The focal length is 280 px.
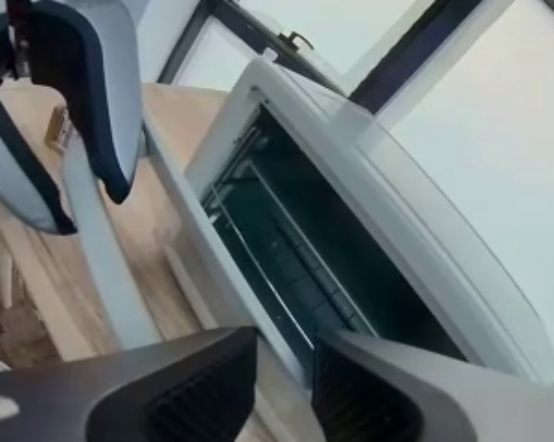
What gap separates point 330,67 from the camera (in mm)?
1022

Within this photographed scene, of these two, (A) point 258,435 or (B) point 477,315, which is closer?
(B) point 477,315

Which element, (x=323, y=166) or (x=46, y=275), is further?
(x=46, y=275)

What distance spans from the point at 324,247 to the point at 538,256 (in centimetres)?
116.9

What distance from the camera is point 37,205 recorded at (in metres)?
0.09

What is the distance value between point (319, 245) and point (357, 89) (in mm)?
917

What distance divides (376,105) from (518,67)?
54.6cm

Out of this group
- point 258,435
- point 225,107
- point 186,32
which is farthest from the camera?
point 186,32

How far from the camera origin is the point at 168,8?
37.95 inches

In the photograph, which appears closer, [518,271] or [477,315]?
[477,315]

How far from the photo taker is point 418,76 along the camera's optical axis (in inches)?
33.31

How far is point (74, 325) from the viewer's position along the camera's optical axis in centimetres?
23.9

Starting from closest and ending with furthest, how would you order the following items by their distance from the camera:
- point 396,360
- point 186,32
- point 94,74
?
point 396,360
point 94,74
point 186,32

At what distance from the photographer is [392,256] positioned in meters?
0.17

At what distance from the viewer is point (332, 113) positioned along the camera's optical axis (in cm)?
21.2

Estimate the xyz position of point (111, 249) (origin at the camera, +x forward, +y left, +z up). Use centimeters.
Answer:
(9.5, 6.2, -1.1)

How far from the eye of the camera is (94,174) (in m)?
0.11

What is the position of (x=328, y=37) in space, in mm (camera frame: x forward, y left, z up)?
(983, -211, 751)

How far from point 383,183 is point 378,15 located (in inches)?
42.41

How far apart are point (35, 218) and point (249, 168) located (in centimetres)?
20.7

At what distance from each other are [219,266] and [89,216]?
59mm

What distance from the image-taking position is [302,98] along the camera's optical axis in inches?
7.40

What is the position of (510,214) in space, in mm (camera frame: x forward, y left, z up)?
(860, -884, 6)
